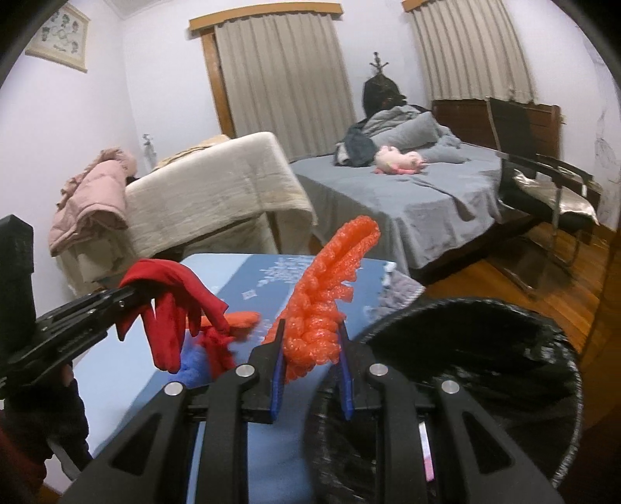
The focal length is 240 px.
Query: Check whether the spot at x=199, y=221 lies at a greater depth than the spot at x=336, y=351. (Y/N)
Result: Y
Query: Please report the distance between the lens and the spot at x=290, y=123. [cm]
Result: 240.8 centimeters
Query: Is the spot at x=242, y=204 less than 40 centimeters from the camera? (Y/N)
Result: N
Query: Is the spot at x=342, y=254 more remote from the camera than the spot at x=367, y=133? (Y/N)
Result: N
